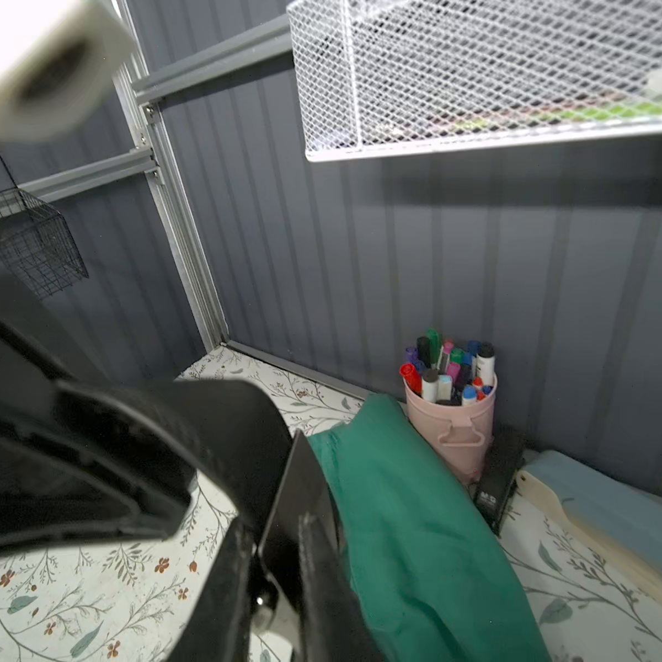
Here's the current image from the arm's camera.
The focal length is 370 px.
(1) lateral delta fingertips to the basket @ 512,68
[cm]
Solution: It comes to 13.6 cm right.
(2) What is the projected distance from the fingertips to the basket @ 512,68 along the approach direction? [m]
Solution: That'd be 0.199 m.
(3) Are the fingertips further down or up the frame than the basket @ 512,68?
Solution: The fingertips are further down in the frame.
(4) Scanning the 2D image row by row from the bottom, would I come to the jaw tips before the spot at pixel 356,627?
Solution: No.
